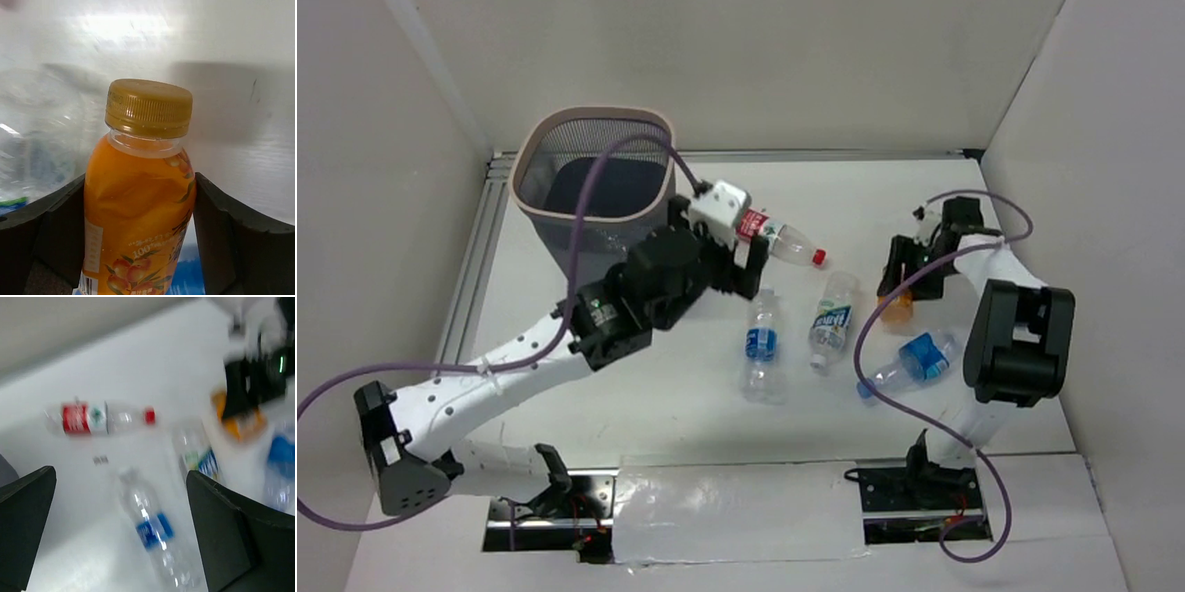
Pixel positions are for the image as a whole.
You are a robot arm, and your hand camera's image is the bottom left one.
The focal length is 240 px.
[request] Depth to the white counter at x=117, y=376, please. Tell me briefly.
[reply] That's 610 mm.
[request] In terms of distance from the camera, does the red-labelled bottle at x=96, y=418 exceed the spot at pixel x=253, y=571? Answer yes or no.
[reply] Yes.
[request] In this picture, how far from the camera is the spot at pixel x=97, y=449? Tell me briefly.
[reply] 510 mm, roughly.
